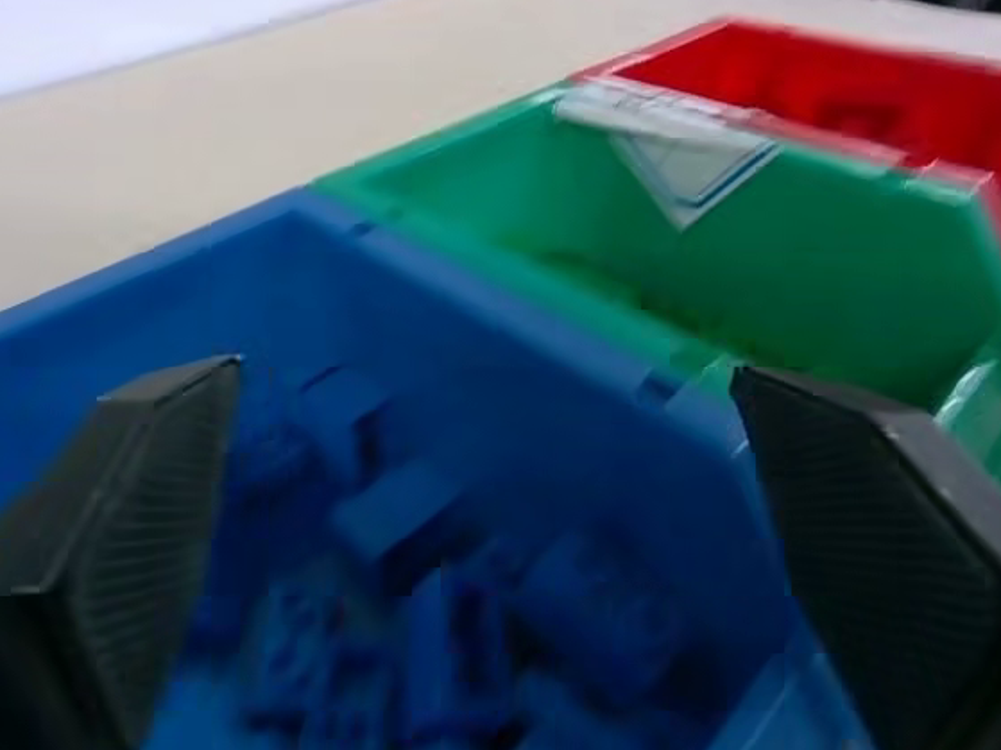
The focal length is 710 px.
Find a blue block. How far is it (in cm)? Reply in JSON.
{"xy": [453, 688], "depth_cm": 14.9}
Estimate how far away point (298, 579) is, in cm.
17.8
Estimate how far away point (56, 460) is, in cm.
6.8
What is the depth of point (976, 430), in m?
0.178
